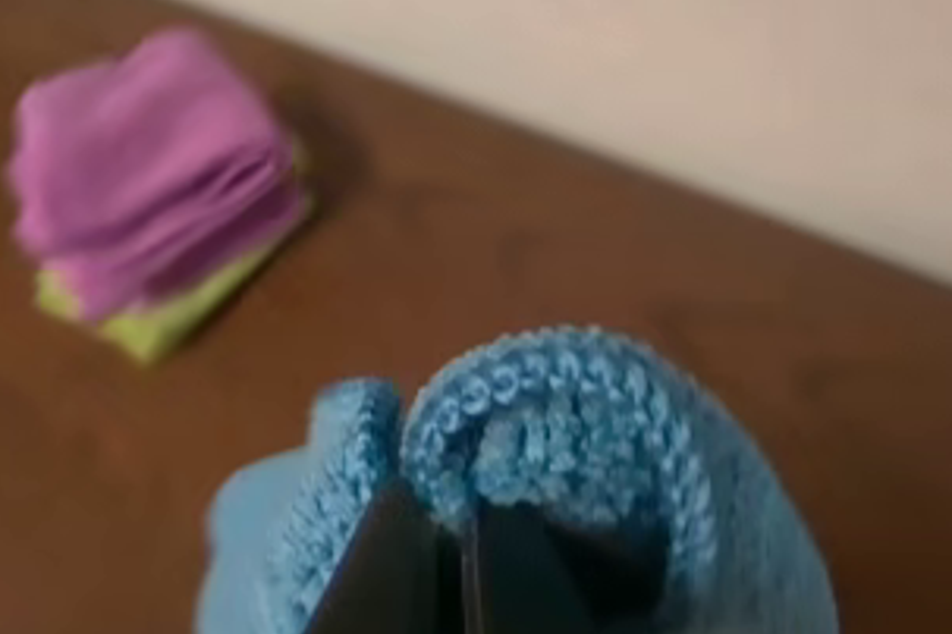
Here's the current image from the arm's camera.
- the cloth seen at column 152, row 171 width (real) (m): 0.166
- sensor-to-cloth seen at column 152, row 171 distance (m): 0.619
